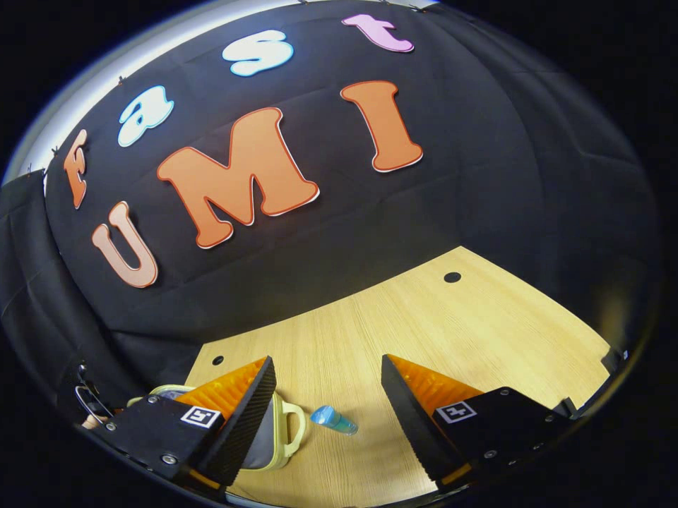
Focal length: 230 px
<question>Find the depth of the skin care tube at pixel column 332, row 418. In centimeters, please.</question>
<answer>25.8</answer>
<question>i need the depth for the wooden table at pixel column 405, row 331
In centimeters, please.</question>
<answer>47.9</answer>
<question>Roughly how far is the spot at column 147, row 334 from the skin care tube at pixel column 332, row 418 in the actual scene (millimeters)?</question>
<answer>729</answer>
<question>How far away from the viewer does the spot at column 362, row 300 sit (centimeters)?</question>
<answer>65.3</answer>
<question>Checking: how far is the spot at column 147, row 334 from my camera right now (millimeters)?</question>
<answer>536</answer>
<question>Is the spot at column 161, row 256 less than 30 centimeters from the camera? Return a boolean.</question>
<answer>false</answer>
